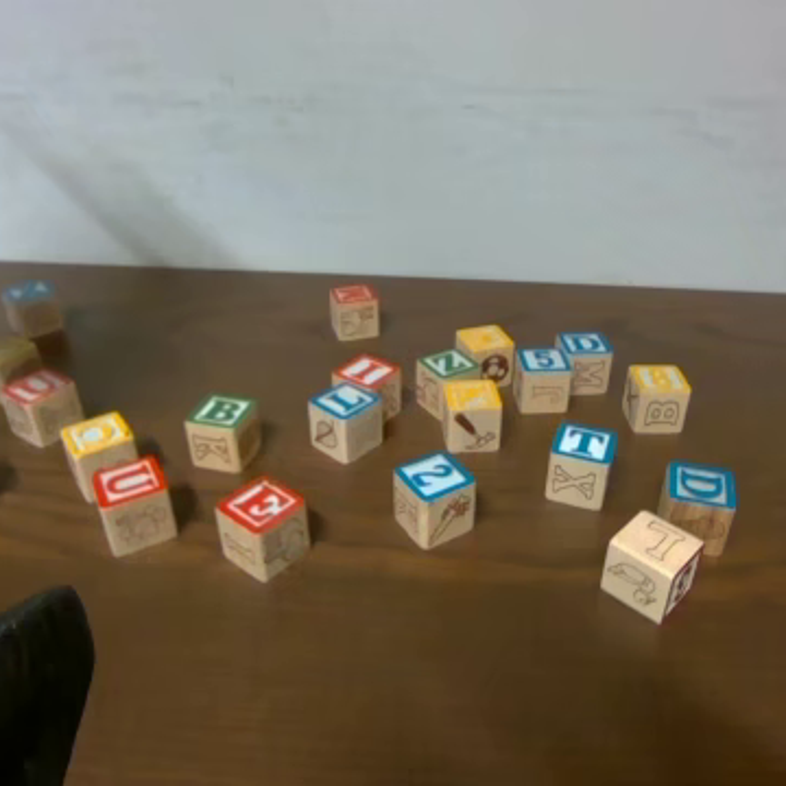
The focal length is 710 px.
Would a rightward swipe starting at the blue-lettered cube at <435, 487>, as seen by the camera, head toward the red-lettered cube at <260, 514>? Return JSON.
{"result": "no"}

In the camera view, does sliding the red-lettered cube at <260, 514> toward the blue-lettered cube at <435, 487> mean moving it left or right? Return JSON.
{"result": "right"}

